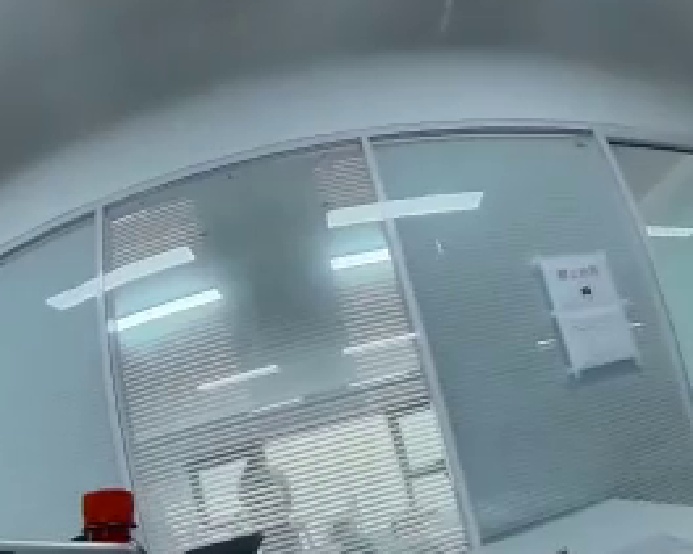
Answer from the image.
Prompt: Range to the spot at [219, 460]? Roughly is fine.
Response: 1.17 metres

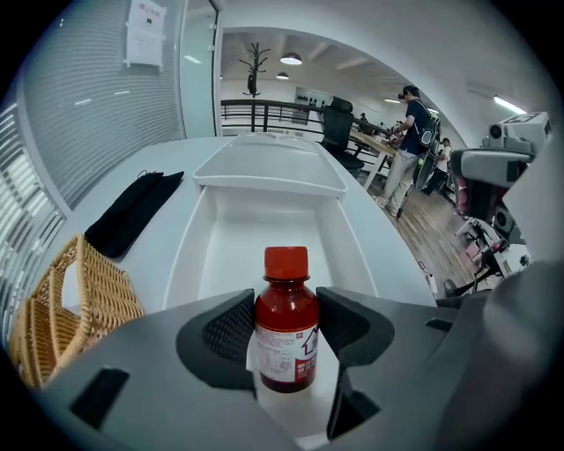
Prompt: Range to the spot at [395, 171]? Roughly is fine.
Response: 1.45 metres

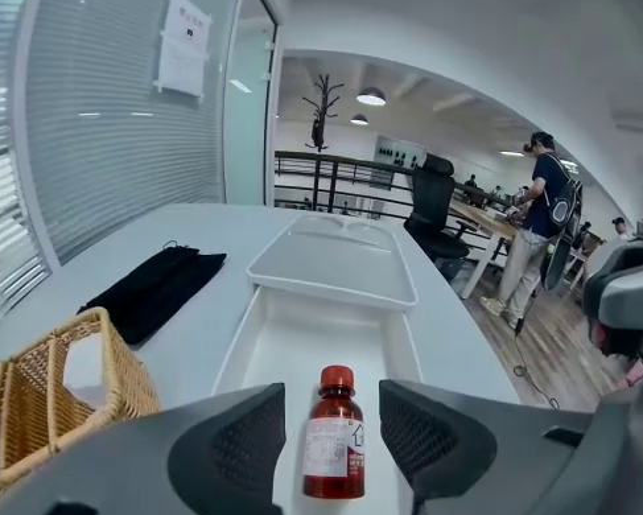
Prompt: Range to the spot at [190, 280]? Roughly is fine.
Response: 0.31 metres

